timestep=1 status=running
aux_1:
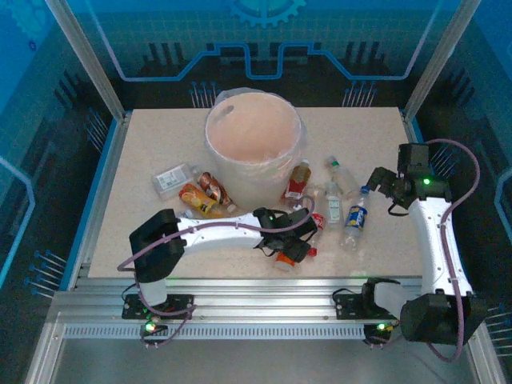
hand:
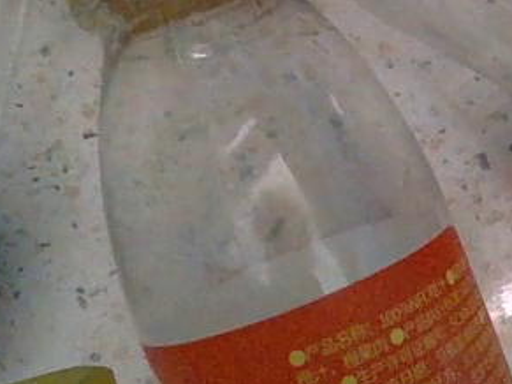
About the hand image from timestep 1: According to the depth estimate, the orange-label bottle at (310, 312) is 3.8 inches from the camera.
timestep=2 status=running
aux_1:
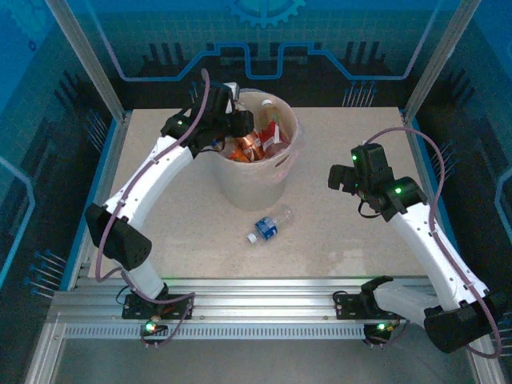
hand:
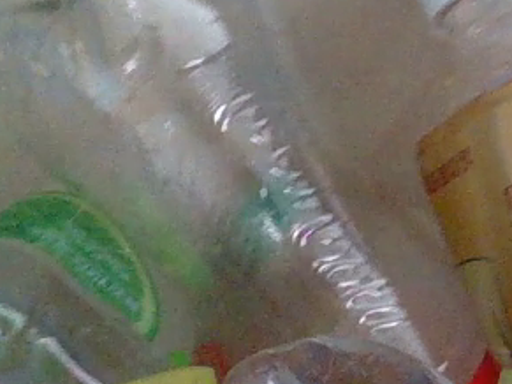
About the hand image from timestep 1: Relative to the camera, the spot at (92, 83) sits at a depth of 5.9 inches.
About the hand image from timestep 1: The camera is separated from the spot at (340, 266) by 3.8 inches.
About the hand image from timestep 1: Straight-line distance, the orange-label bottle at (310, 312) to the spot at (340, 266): 0.3 inches.
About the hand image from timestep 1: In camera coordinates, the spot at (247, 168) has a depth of 4.1 inches.
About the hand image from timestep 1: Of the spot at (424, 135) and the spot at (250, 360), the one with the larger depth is the spot at (424, 135).
